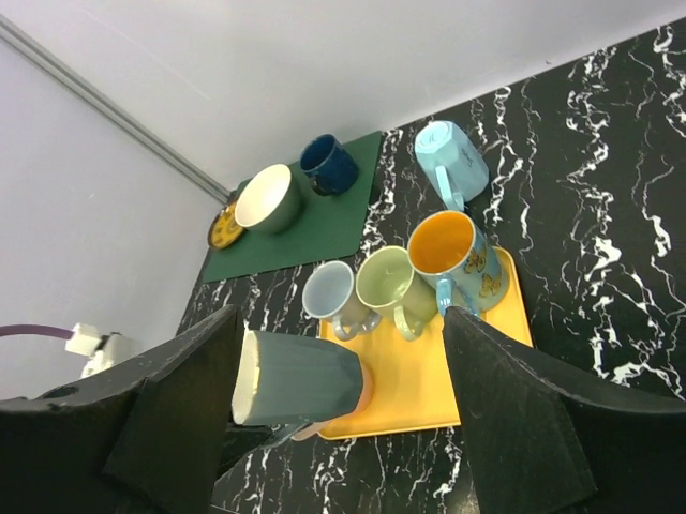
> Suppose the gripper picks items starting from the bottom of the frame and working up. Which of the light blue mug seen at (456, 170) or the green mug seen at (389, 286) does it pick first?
The green mug
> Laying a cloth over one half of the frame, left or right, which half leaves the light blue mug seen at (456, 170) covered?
Right
